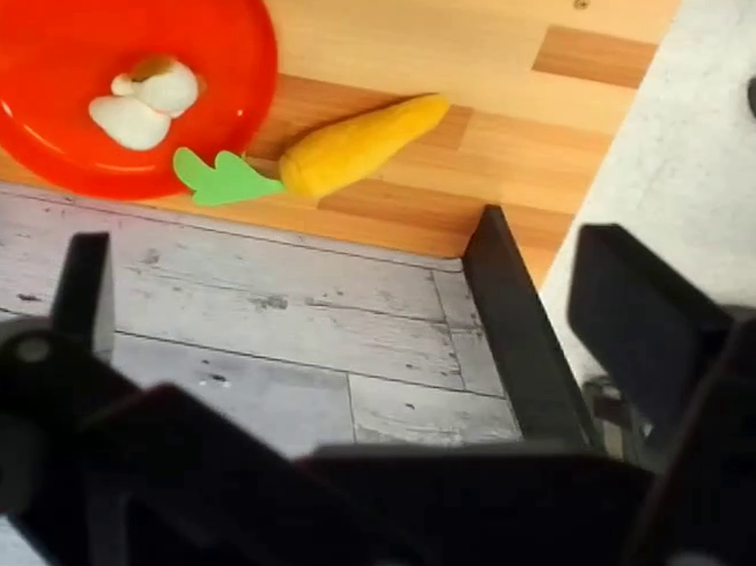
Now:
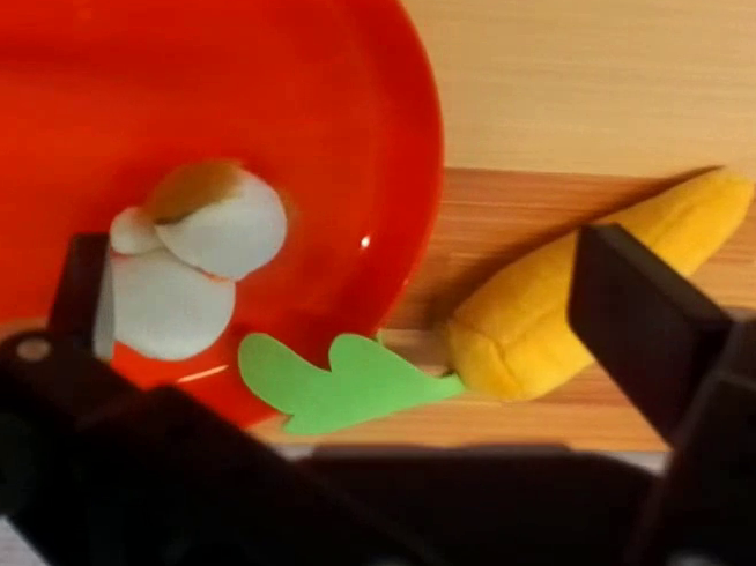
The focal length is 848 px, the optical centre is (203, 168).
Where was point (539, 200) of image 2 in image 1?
[337, 98]
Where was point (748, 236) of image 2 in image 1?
[452, 133]
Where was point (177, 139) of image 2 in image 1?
[152, 42]
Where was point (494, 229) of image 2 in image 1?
[314, 110]
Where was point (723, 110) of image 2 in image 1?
[436, 63]
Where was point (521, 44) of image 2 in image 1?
[329, 16]
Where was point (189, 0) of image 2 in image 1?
out of view
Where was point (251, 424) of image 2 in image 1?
[177, 194]
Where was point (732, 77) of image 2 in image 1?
[441, 47]
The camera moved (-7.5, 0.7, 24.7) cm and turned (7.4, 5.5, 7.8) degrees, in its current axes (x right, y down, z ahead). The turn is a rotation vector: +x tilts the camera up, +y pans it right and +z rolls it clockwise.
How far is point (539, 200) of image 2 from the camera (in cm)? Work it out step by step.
Match in image 1: (337, 98)
Lens distortion: small
With the camera's turn undone = (337, 98) rotated by (-7.4, -5.5, -7.8) degrees = (251, 196)
Parallax in x = 251 - 539 = -288 px
Pixels from centre = 251 - 203 = 48 px
Depth = (focal length * move right - pixels from centre * move ahead) / parallax = (848 * (-7.5) - 48 * 24.7) / (-288) = (-6360 - 1185.6) / (-288) = -7545.6 / (-288) = 26.2 cm
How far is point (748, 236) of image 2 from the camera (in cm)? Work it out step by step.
Match in image 1: (452, 133)
Lens distortion: small
With the camera's turn undone = (452, 133) rotated by (-7.4, -5.5, -7.8) degrees = (367, 215)
Parallax in x = 367 - 748 = -381 px
Pixels from centre = 367 - 203 = 164 px
Depth = (focal length * move right - pixels from centre * move ahead) / parallax = (848 * (-7.5) - 164 * 24.7) / (-381) = (-6360 - 4050.8) / (-381) = -10410.8 / (-381) = 27.3 cm
